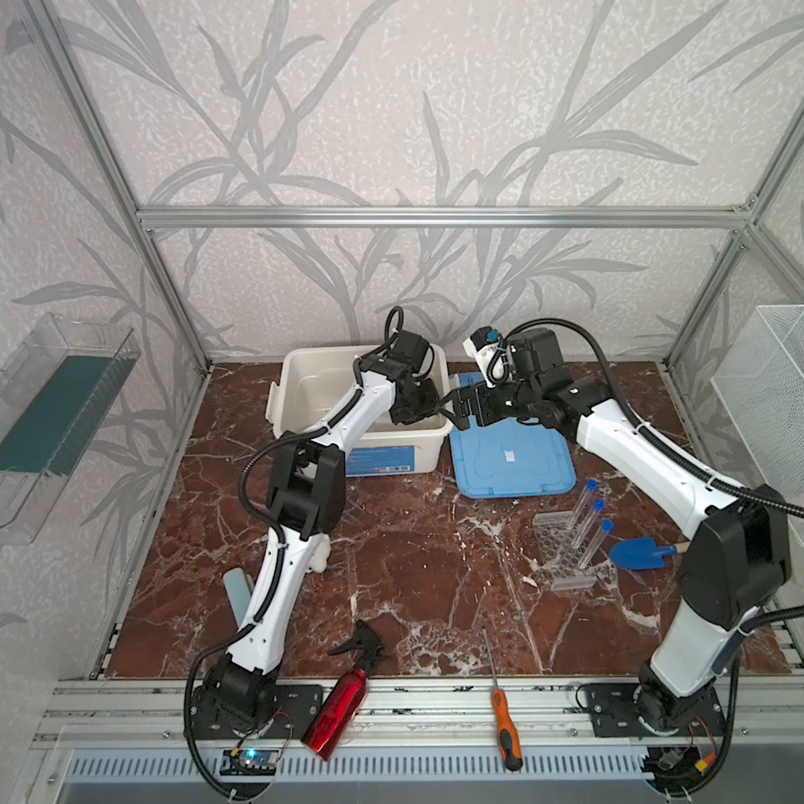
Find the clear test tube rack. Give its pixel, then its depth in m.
(557, 557), 0.915 m
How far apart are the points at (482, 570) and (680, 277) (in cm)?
78.2
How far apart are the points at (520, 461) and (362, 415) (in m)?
0.456
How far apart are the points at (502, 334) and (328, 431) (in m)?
0.299
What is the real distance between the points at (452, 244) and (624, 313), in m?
0.464
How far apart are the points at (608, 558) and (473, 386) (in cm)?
44.4
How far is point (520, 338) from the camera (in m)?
0.676
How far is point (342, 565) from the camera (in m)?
0.907
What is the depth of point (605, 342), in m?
1.252
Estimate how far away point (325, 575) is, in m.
0.888
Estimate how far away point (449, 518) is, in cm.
96.7
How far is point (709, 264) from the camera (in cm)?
107.5
